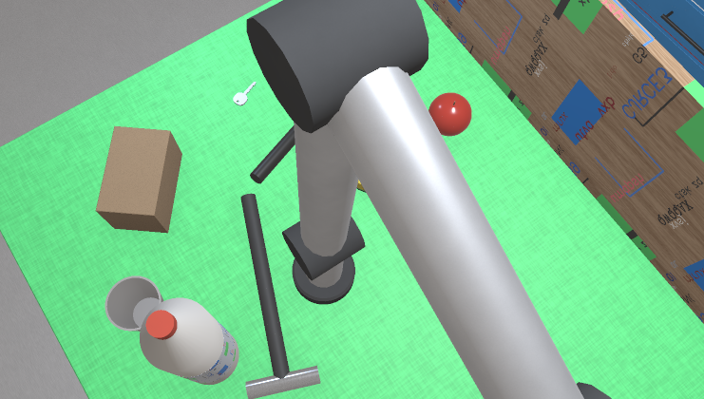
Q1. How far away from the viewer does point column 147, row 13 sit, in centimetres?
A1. 206.6 cm

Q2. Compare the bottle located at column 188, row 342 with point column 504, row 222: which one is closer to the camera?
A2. the bottle located at column 188, row 342

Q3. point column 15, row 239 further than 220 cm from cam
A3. no

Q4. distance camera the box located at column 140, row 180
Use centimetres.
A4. 94.9 cm

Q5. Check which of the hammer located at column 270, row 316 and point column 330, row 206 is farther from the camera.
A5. the hammer located at column 270, row 316

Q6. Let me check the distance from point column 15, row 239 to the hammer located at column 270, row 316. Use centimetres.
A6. 44.3 cm

